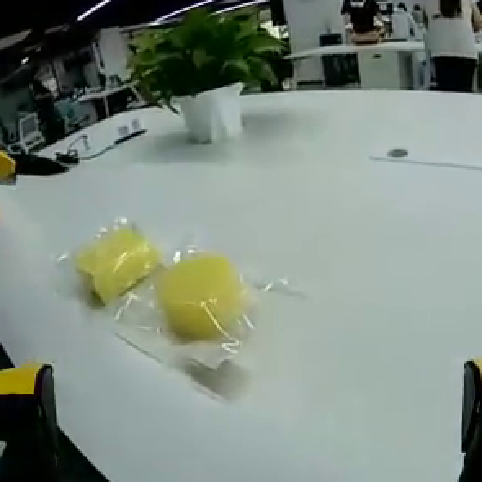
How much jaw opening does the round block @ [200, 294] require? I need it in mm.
75 mm.
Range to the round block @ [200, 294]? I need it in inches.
11.2 in.
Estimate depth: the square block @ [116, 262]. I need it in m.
0.368 m.
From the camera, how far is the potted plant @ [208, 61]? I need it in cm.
68.5 cm.
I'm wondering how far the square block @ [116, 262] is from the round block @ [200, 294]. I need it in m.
0.140 m.
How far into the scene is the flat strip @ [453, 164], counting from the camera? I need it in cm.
49.3 cm.
